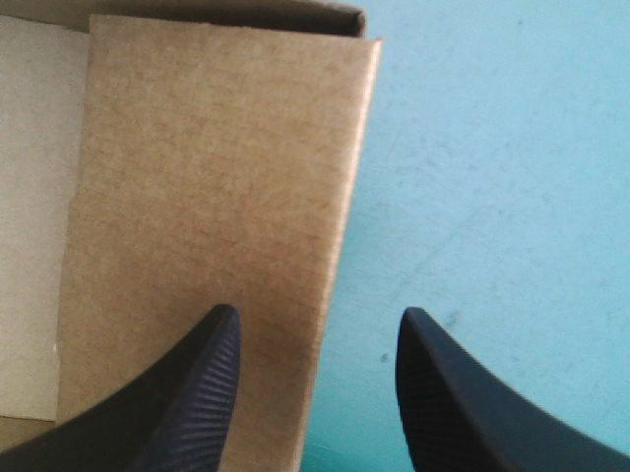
nearer to lens (the surface at (316, 77) / the surface at (38, 62)): the surface at (316, 77)
true distance the surface at (35, 36) to the surface at (38, 62): 1.0 centimetres
the surface at (18, 206) distance from lens: 21.0 centimetres
the surface at (516, 51) distance from lens: 22.4 centimetres
the surface at (400, 233) → the surface at (316, 77) length: 12.1 centimetres
